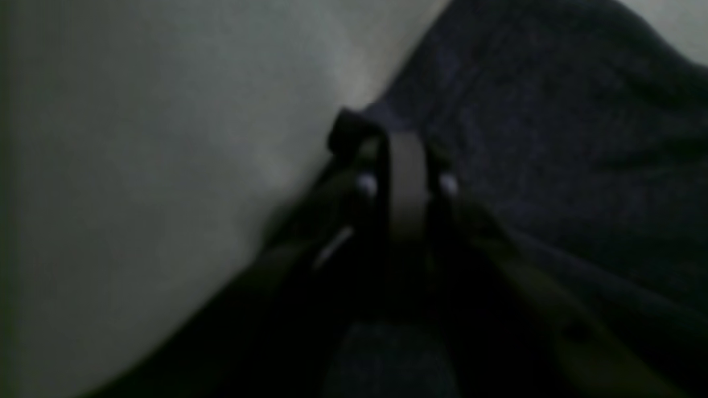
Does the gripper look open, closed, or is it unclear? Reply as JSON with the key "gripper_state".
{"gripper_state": "unclear"}
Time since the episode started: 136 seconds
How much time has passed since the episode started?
136 seconds
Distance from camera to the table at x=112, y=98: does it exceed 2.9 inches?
yes
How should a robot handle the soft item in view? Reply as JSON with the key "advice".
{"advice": "Pinch a raised fold or edge gently, then lift slowly so the fabric does not slip or snag."}
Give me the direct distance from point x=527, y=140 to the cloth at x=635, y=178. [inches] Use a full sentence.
The distance separating point x=527, y=140 and the cloth at x=635, y=178 is roughly 2 inches.
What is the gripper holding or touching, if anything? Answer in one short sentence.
It seems to be touching or pinching dark fabric, though the image is too dark to be certain.
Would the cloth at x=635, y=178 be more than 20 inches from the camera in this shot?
no
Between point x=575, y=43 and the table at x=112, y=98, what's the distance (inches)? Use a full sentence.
Going straight from point x=575, y=43 to the table at x=112, y=98 covers 7 inches.
